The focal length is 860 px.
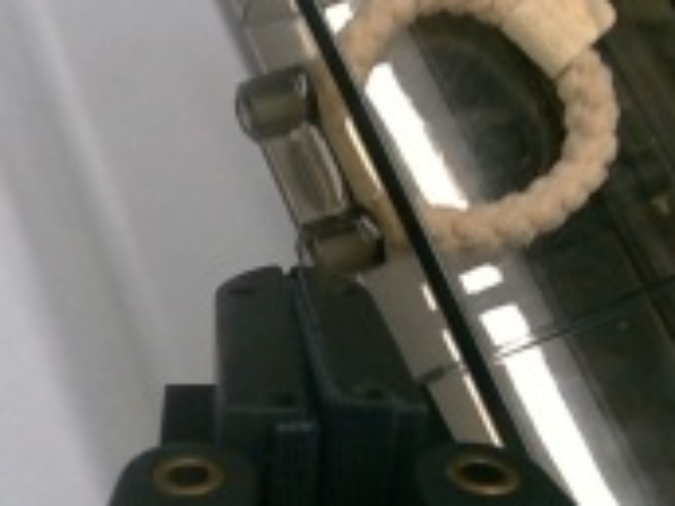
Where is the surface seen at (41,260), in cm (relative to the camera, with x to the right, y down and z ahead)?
(-7.0, 0.2, 19.5)

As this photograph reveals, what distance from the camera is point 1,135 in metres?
0.203

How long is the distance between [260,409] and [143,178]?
14.5 cm

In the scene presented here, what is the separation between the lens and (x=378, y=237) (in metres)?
0.103

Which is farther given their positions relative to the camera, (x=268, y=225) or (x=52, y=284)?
(x=268, y=225)

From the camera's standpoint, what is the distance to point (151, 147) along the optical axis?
214mm

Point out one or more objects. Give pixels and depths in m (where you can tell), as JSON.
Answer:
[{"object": "bracelet", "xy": [484, 107]}, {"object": "drawer handle", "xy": [308, 166], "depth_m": 0.112}]

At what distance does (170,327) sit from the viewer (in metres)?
0.199

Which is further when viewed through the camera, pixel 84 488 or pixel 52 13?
pixel 52 13

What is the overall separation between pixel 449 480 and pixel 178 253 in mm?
145

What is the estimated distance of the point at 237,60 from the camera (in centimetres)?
23.1

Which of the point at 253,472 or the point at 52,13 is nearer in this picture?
the point at 253,472

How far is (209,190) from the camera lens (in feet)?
0.705

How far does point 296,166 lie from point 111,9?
134 mm

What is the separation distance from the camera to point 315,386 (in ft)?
0.262

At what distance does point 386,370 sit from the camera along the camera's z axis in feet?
0.265

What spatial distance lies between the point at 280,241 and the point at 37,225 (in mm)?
60

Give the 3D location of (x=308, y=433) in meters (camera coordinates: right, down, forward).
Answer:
(-0.003, 0.016, 0.075)
